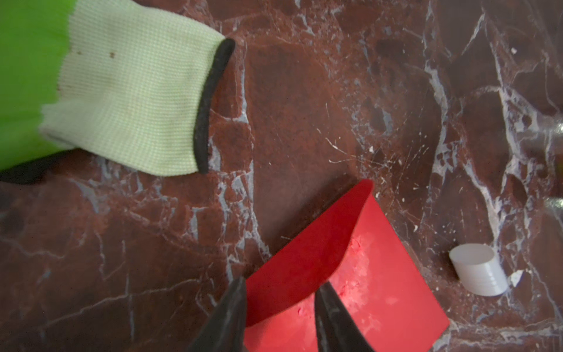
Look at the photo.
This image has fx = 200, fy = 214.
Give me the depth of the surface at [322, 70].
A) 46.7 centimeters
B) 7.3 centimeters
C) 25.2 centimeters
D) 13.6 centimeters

D

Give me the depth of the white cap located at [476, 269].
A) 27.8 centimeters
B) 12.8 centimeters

B

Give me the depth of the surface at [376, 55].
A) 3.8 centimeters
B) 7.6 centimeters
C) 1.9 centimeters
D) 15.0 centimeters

D

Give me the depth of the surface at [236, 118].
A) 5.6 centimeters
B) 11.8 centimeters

B

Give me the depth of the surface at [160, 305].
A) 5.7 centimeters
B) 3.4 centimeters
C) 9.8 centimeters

C

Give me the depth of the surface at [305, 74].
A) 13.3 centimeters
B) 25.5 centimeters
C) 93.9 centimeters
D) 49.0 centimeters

A

